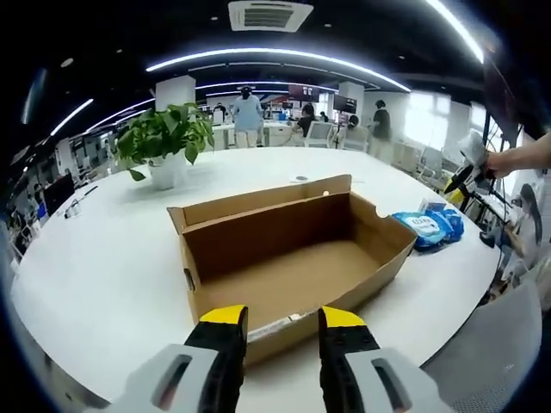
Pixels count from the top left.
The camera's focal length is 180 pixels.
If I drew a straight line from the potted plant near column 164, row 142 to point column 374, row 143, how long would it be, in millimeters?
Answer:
Around 3545 mm, point to point.
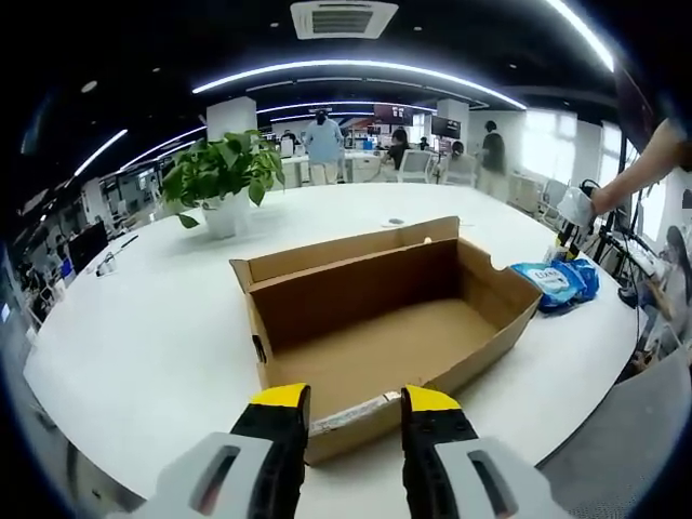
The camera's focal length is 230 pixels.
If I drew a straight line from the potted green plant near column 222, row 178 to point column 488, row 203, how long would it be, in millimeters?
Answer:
Around 1011 mm, point to point.
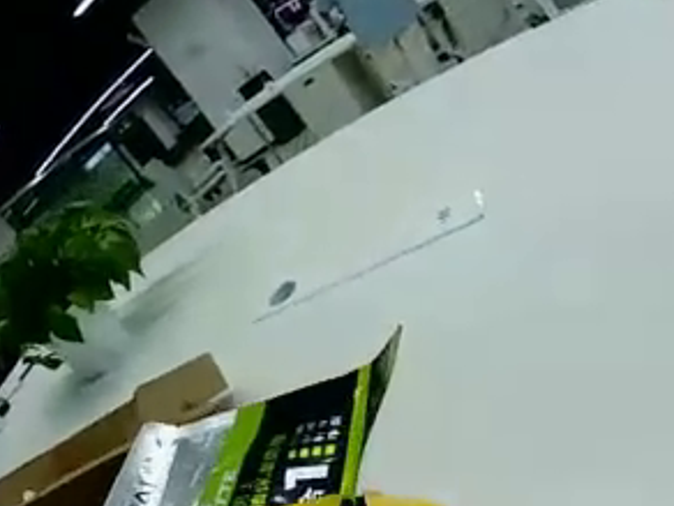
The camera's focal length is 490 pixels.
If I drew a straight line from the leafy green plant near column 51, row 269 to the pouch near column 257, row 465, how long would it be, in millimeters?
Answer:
Around 695 mm, point to point.
